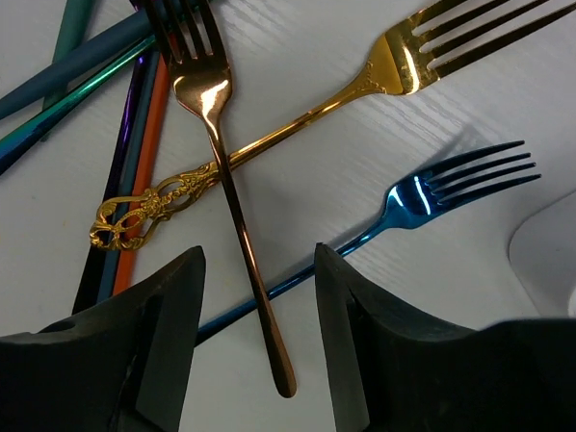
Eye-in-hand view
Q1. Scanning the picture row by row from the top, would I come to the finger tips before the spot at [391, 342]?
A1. Yes.

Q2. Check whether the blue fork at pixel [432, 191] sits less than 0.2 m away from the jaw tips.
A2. Yes.

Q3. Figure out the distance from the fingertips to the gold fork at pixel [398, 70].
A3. Around 0.090 m.

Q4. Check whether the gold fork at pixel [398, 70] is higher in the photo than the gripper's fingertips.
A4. Yes.

